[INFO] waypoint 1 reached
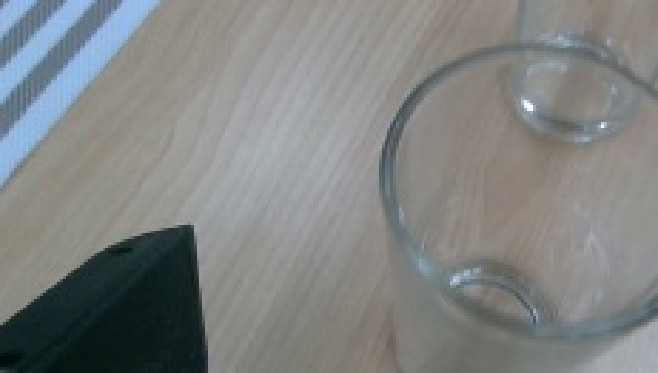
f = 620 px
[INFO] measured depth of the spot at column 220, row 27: 28.4 centimeters
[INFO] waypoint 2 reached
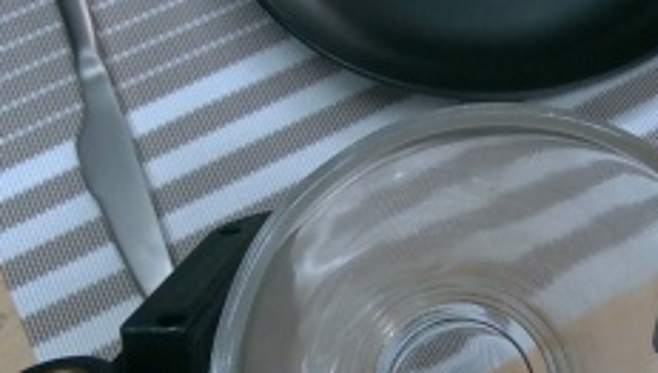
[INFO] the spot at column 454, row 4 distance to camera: 24.3 centimeters
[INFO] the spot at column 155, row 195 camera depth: 24.2 centimeters
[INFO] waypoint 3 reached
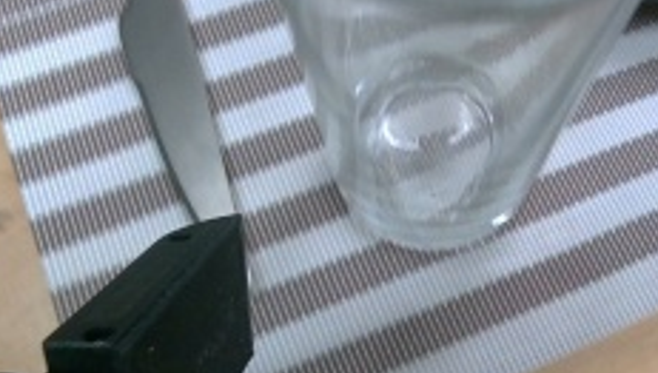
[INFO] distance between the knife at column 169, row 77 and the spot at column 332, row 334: 9.2 centimeters
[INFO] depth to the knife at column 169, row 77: 19.8 centimeters
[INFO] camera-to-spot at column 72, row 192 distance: 19.1 centimeters
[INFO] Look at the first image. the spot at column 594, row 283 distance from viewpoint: 16.2 centimeters
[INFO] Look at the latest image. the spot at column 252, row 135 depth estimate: 19.1 centimeters
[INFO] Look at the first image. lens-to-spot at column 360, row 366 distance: 20.6 centimeters
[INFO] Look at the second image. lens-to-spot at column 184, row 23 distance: 26.4 centimeters
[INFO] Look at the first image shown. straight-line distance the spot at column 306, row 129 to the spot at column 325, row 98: 1.7 centimeters
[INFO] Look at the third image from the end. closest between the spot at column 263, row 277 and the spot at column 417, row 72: The spot at column 263, row 277
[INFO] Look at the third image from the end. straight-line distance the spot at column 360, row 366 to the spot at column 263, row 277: 4.8 centimeters
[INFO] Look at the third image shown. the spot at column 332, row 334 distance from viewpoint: 16.6 centimeters
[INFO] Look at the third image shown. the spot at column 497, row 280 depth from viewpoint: 16.5 centimeters
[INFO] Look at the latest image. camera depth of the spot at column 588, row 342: 15.6 centimeters
